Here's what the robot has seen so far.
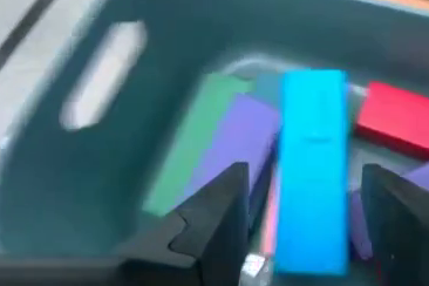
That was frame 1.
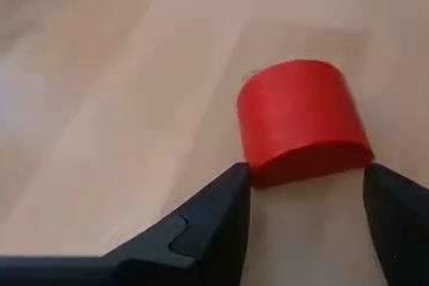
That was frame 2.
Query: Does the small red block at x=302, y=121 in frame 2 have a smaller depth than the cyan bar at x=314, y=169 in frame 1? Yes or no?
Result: yes
